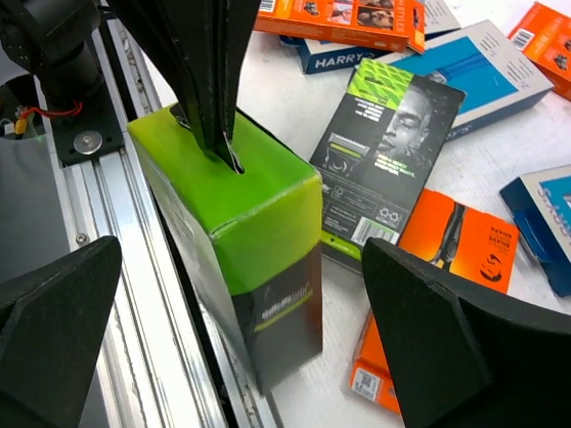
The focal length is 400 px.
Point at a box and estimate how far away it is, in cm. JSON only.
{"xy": [374, 158], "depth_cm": 34.5}
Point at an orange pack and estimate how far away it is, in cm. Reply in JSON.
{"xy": [367, 9], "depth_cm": 44.6}
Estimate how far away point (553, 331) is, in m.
0.058
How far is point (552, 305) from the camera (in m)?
0.361
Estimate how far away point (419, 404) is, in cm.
10.0
